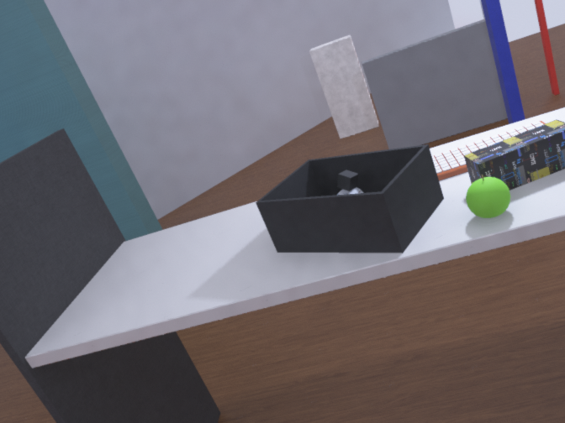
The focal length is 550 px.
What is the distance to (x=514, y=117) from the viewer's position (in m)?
2.332

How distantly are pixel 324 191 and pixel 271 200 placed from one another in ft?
0.669

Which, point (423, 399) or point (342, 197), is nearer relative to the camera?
point (342, 197)

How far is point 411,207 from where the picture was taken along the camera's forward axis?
0.992 m

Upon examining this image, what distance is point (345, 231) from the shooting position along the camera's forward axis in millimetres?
1016

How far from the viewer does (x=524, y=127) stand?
1.229 metres

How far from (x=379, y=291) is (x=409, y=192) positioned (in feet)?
4.029

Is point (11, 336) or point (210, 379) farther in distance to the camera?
point (210, 379)

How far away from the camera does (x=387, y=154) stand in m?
1.110

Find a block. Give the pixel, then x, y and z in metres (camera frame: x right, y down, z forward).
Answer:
[347, 180], at (0.133, -0.062, 1.118)

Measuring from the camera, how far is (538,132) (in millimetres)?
1024

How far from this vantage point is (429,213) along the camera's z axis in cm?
104.2

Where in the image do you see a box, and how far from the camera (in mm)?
(527, 155), 997 mm

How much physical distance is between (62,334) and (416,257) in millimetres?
762

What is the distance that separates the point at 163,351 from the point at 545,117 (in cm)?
122.2

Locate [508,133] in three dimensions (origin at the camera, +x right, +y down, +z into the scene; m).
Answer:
(0.515, -0.178, 1.233)

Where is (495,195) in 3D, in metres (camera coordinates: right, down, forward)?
(0.360, -0.026, 0.914)

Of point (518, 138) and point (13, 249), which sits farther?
point (13, 249)

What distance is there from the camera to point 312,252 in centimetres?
109.9
